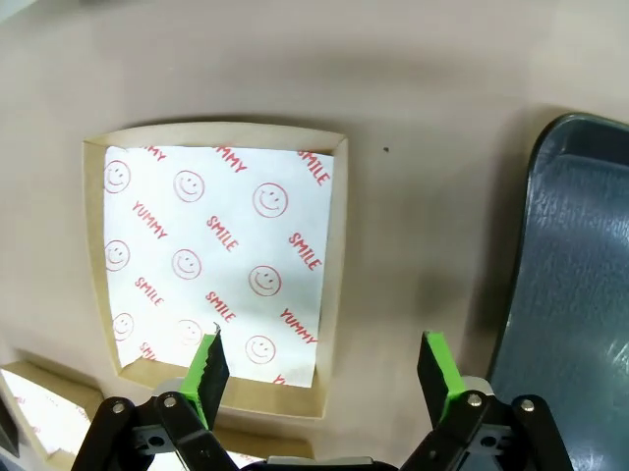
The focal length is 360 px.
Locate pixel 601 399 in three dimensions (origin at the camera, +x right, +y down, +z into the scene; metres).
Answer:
(0.212, 0.116, 0.183)

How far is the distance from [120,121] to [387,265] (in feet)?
0.551

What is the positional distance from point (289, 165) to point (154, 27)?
0.111m

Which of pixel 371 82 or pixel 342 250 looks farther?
pixel 342 250

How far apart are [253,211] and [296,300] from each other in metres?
0.053

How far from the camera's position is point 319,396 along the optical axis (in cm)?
19.2

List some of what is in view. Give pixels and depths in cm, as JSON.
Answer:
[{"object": "shallow cardboard box", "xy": [336, 246], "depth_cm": 17.9}, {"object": "empty box", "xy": [221, 246], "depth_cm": 18.7}, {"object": "table", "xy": [423, 79], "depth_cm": 15.1}, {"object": "dark tray", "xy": [580, 295], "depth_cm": 16.5}]

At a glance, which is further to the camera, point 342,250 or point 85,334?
point 85,334

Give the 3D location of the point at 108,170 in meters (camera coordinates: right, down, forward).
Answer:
(-0.116, -0.041, 0.174)

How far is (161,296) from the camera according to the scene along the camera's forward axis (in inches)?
7.86

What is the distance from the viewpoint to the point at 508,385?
0.185m

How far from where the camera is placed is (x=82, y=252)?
7.91 inches

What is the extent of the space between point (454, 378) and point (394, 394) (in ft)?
0.373

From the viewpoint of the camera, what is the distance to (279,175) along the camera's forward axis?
172mm

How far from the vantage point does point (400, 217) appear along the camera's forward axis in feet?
0.561

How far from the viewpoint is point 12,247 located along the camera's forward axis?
0.211 meters

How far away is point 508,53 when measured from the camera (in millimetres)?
141

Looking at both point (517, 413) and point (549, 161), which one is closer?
point (517, 413)
